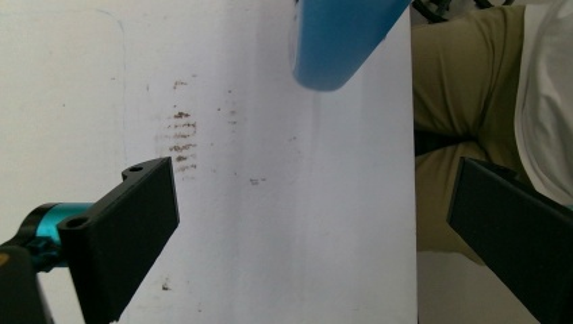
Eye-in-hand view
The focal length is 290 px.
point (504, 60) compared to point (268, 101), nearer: Point (268, 101)
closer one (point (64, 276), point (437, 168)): Point (64, 276)
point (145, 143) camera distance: 307mm
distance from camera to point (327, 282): 297mm
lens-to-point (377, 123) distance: 299mm
